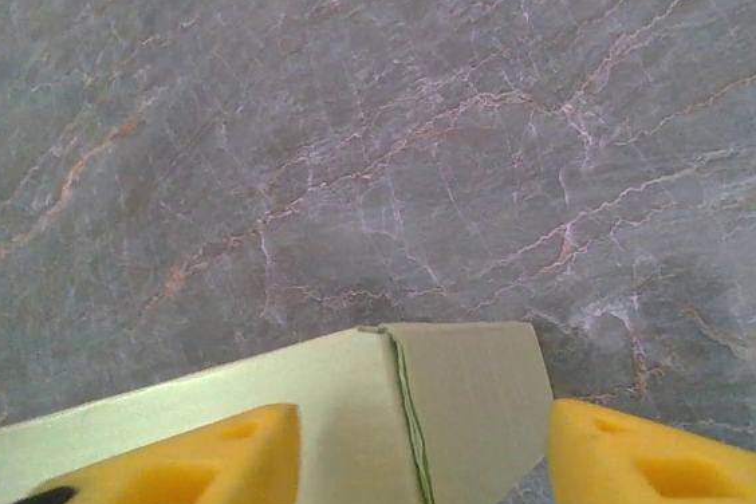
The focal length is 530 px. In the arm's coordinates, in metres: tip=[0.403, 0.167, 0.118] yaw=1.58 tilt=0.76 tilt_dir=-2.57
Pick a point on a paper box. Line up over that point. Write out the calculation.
Paper box: at (425, 416)
Where the gripper would land: (436, 419)
Error right in the image ≈ -0.002 m
Error up in the image ≈ 0.001 m
Image right, in the arm's axes = (cos(yaw), sin(yaw)) = (cos(1.58), sin(1.58)) = (-0.009, 1.000)
Image up, in the arm's axes = (-sin(yaw), cos(yaw)) = (-1.000, -0.009)
Move = error right * image right + error up * image up = -0.002 * (-0.009, 1.000) + 0.001 * (-1.000, -0.009) = (-0.001, -0.002) m
New position = tip + move = (0.403, 0.167) + (-0.001, -0.002) = (0.402, 0.165) m
Length of the move = sqrt((-0.001)^2 + (-0.002)^2) = 0.002 m
Lined up to begin with (within 0.02 m)? 0.002 < 0.02, so yes
